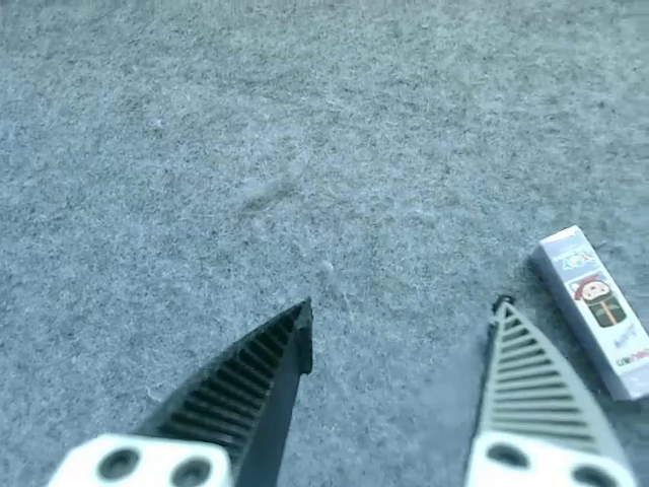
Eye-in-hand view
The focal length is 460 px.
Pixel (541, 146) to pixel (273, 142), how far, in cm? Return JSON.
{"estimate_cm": 12.0}
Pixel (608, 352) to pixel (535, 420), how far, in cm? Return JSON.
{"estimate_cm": 9.0}
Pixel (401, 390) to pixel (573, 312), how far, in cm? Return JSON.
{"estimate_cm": 6.8}
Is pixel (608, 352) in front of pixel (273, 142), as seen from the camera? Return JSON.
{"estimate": true}
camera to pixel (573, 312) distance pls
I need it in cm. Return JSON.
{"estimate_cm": 16.3}
